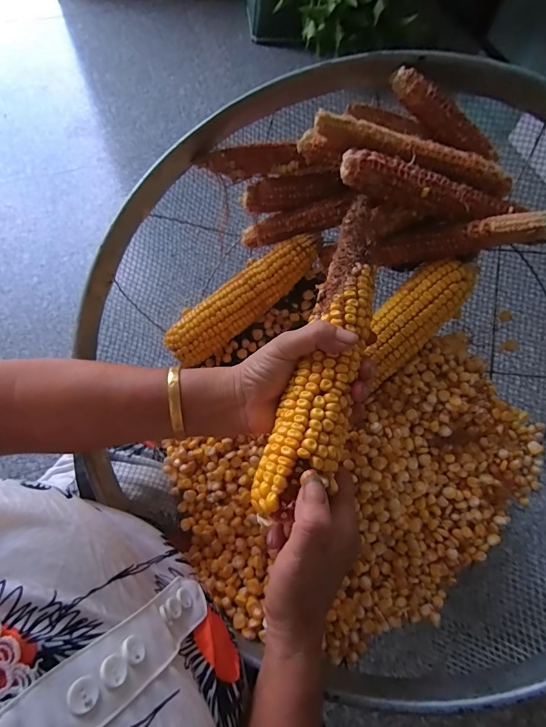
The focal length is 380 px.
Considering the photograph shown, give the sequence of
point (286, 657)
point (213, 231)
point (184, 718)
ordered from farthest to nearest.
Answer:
point (213, 231), point (286, 657), point (184, 718)

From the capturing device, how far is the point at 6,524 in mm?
190

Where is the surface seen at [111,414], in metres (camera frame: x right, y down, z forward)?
(-0.123, 0.039, 0.287)

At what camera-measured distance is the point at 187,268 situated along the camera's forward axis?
0.424 meters

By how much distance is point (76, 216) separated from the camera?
96.8 centimetres

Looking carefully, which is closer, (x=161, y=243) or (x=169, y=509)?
(x=169, y=509)

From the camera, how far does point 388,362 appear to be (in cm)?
35.7

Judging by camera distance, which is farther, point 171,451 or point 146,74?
point 146,74

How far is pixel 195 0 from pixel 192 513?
1.803m

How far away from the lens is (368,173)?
32.6 centimetres

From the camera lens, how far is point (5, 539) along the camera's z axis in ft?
0.610

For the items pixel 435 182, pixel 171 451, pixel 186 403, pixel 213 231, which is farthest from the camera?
pixel 213 231

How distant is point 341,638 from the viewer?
30.2 cm

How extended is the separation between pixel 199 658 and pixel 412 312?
31.3cm

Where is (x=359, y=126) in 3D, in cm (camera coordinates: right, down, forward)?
(7.1, -19.6, 32.8)

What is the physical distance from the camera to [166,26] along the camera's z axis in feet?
4.284

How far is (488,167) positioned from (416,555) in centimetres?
34.2

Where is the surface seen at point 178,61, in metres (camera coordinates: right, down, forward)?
(-0.305, -0.967, 1.255)

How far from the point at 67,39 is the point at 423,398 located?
1.568 metres

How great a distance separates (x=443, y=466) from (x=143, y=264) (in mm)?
356

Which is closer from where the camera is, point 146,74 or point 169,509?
point 169,509

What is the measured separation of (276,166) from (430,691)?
17.78 inches

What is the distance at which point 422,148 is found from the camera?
1.101 feet
